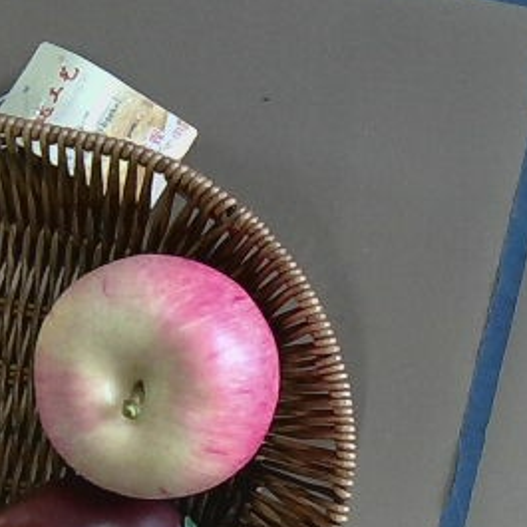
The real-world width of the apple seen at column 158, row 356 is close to 0.08 m.
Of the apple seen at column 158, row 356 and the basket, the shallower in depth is the apple.
